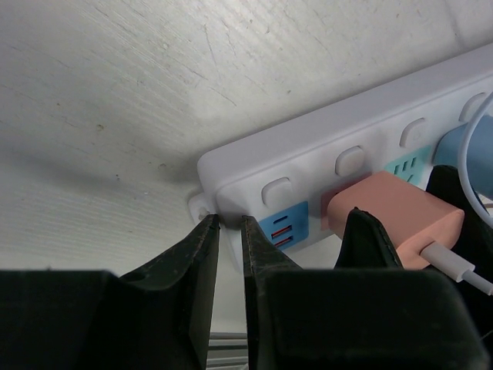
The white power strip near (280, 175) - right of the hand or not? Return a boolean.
True
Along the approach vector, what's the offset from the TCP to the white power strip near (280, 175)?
About 13 millimeters.
